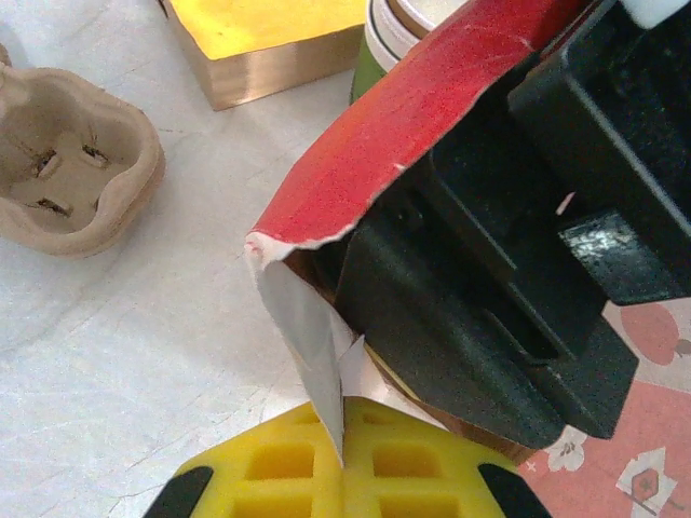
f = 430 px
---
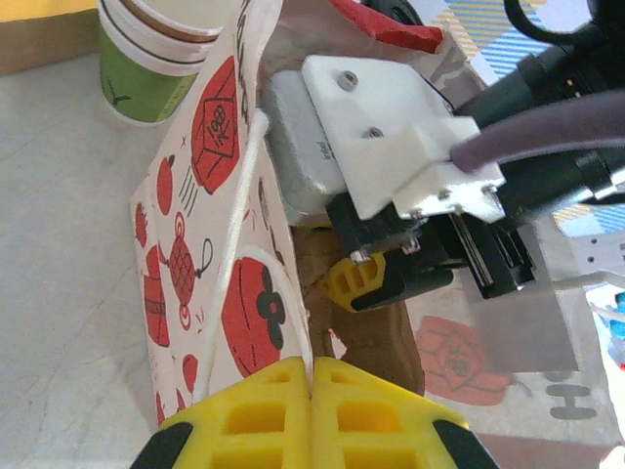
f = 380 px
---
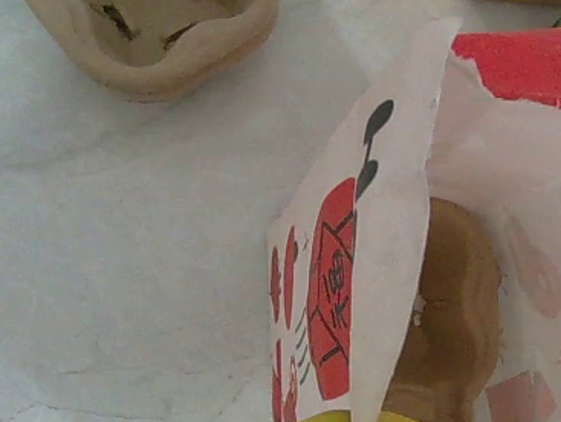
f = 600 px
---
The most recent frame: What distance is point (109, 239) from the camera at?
~31.7 cm
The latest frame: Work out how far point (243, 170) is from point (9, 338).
~14.1 cm
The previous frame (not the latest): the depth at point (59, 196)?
~29.8 cm
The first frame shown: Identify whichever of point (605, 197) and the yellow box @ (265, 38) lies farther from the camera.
the yellow box @ (265, 38)
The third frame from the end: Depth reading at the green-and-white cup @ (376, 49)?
~26.3 cm
